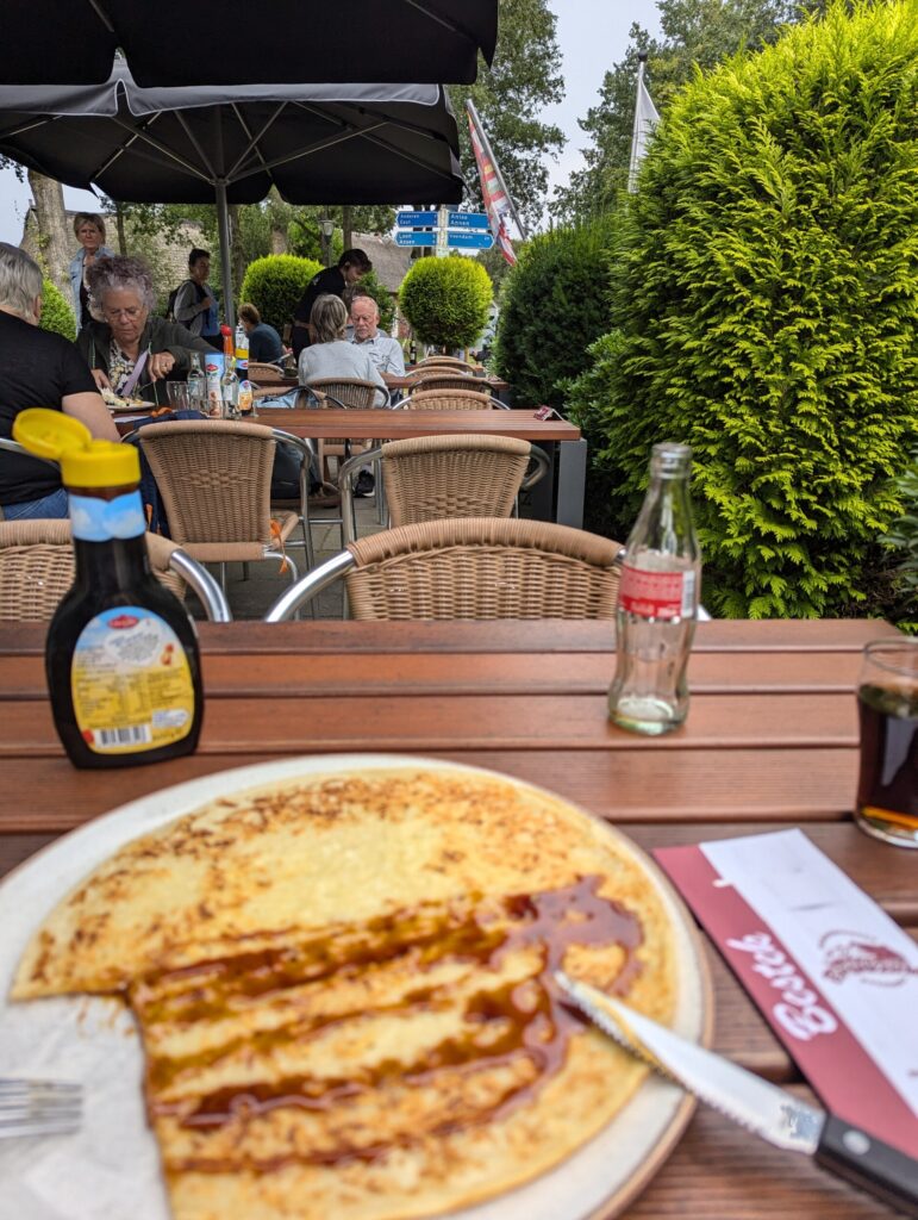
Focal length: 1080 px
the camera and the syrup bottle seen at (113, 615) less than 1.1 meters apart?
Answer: Yep.
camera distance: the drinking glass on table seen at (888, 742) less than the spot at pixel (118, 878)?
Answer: Nope.
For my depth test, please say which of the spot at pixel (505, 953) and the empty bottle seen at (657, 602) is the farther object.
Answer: The empty bottle seen at (657, 602).
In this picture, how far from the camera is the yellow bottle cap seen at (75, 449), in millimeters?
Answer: 629 millimeters.
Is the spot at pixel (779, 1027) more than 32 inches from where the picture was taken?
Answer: Nope.
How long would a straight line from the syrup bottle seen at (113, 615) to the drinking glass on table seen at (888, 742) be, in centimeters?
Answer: 45.5 centimeters.
